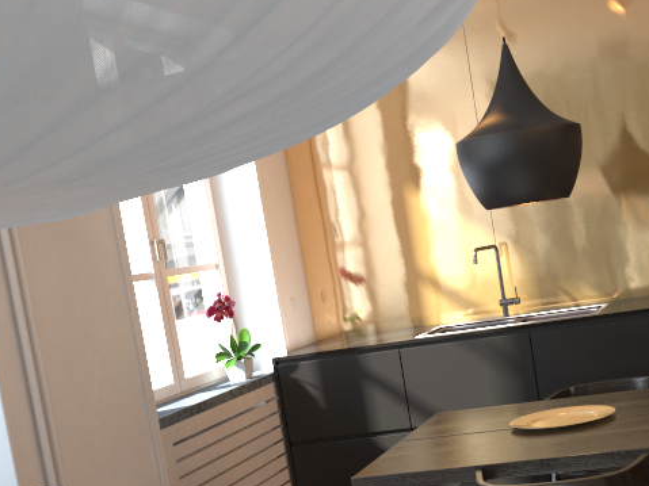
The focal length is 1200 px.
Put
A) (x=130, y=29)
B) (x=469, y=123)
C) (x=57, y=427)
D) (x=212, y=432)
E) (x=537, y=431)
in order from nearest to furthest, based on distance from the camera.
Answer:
(x=130, y=29) → (x=537, y=431) → (x=57, y=427) → (x=212, y=432) → (x=469, y=123)

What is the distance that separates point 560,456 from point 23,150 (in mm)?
2689

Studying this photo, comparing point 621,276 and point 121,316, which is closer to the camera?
point 121,316

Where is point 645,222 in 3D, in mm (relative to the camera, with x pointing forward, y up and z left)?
(5910, 106, -1603)

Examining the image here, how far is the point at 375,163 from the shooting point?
6.36 m

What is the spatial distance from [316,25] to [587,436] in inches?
114

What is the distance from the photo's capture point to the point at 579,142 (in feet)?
12.5

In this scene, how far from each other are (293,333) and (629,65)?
2162 millimetres

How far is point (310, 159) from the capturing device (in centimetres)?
647

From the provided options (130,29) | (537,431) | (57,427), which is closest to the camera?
(130,29)

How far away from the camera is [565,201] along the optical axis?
6.04 meters

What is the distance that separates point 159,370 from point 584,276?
20.2 meters

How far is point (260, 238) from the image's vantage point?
608 centimetres

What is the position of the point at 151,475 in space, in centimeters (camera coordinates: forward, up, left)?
(461, -89, 66)

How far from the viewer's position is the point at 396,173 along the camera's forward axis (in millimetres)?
6323

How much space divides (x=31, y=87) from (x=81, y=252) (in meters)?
3.70

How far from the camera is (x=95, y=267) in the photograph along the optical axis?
4.50 m

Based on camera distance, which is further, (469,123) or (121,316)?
(469,123)

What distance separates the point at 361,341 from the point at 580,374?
3.78 feet

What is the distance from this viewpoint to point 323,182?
21.2 ft

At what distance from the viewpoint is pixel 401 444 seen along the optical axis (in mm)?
3986

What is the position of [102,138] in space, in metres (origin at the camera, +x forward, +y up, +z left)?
(0.94, 0.08, 0.17)

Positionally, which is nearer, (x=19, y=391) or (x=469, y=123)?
(x=19, y=391)
